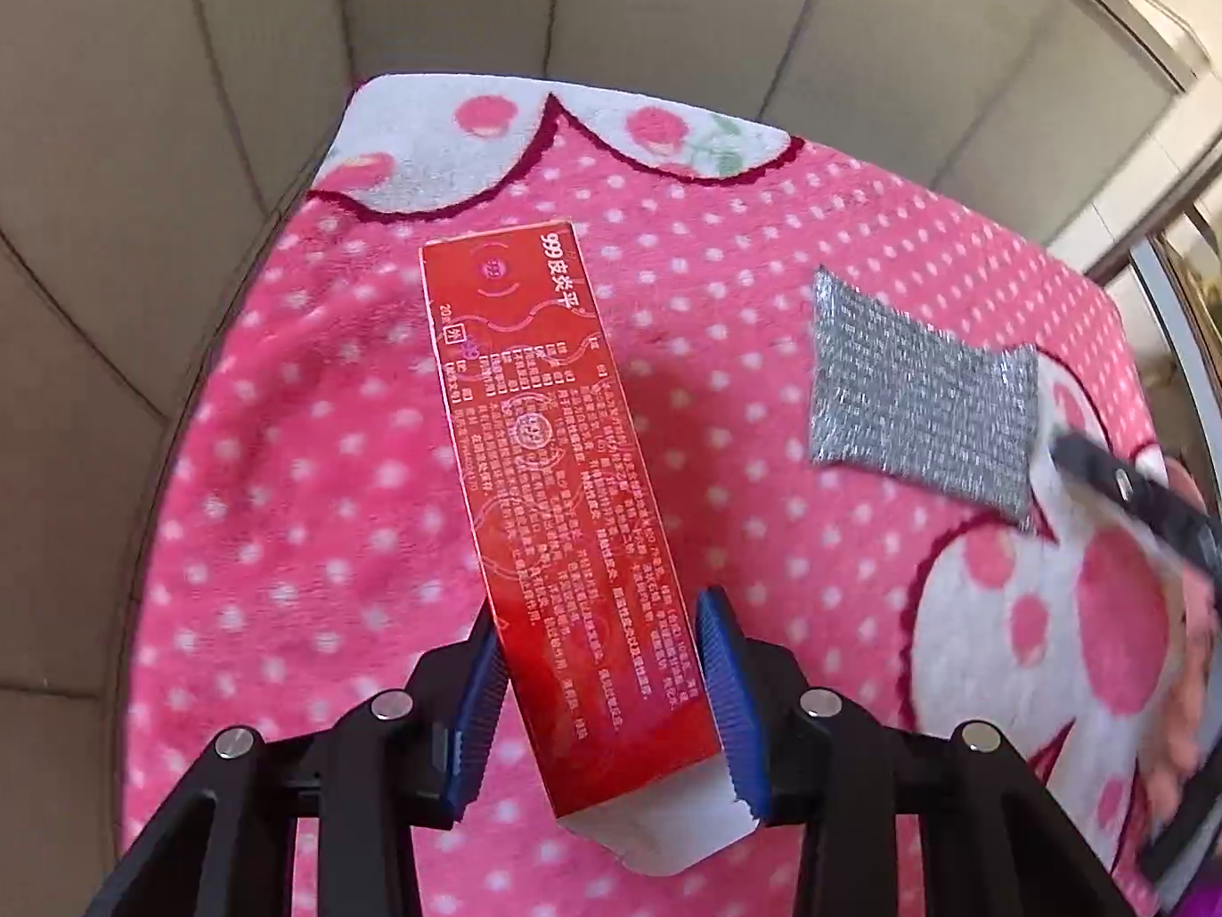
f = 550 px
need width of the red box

about 3.9 centimeters

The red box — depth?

about 11.2 centimeters

